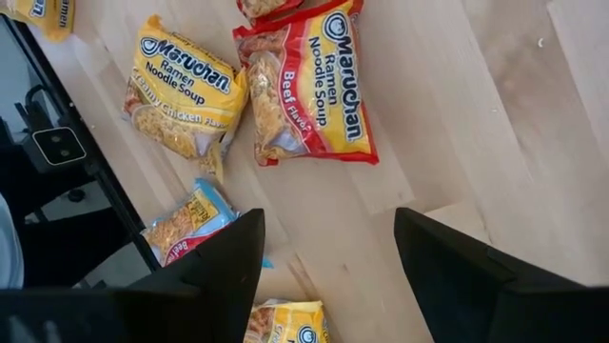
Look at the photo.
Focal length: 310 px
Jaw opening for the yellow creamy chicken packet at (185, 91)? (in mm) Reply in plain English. Probably around 116 millimeters.
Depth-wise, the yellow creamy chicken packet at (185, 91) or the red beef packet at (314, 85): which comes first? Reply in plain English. I'd say the red beef packet.
